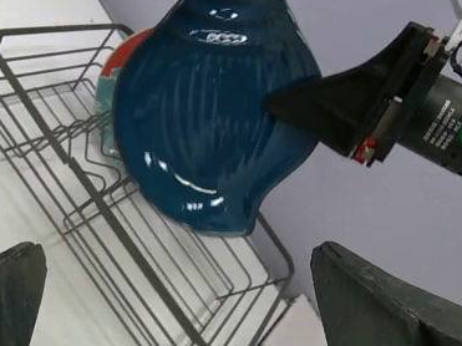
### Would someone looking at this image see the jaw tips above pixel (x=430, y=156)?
No.

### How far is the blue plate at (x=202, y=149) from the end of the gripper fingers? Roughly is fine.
Roughly 23 centimetres.

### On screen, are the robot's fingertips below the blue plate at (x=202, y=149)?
Yes.

